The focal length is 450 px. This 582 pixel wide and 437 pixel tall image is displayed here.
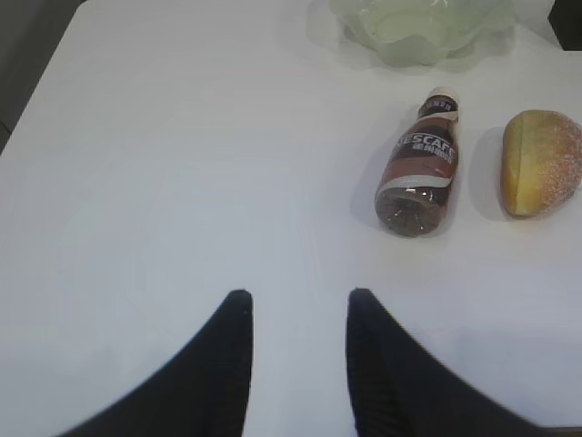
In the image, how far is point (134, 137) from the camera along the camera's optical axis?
481 mm

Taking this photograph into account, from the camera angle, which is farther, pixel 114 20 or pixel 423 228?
pixel 114 20

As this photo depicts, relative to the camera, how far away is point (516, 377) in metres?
0.319

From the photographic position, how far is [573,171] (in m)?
0.357

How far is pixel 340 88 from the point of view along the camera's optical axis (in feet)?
1.682

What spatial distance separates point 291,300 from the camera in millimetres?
361

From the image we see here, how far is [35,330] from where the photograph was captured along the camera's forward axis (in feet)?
1.171

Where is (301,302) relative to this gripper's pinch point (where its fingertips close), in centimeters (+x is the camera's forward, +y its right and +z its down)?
(24.0, 0.6, 4.8)

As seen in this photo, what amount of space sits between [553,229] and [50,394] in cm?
42.2

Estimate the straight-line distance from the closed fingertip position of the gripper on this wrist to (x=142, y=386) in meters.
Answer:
0.053

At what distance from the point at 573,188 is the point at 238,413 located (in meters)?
0.361

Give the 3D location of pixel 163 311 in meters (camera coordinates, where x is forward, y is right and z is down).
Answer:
(0.361, -0.103, 0.087)

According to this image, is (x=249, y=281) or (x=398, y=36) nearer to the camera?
(x=249, y=281)

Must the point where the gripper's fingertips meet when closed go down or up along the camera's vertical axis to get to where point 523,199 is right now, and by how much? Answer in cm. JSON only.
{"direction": "up", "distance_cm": 3.5}

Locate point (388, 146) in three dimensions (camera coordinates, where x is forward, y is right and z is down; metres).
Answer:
(0.457, 0.100, -0.059)

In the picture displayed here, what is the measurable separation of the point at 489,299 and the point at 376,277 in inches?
3.49

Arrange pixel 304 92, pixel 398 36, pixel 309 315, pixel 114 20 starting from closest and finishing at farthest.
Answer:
pixel 309 315, pixel 304 92, pixel 398 36, pixel 114 20

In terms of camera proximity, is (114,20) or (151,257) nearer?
(151,257)

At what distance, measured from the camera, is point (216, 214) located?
415 millimetres

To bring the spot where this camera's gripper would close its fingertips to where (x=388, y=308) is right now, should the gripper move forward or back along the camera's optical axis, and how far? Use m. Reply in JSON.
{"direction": "forward", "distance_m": 0.234}

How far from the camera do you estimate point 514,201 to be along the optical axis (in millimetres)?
368

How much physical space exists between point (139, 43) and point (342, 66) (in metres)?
0.265

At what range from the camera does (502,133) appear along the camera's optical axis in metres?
0.460

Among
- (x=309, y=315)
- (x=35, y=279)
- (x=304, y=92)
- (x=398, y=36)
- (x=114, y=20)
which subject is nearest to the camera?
(x=309, y=315)

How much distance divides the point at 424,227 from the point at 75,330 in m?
0.291

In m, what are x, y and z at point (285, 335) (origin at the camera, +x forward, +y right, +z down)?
(0.345, -0.005, 0.101)

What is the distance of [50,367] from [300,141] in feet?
0.971
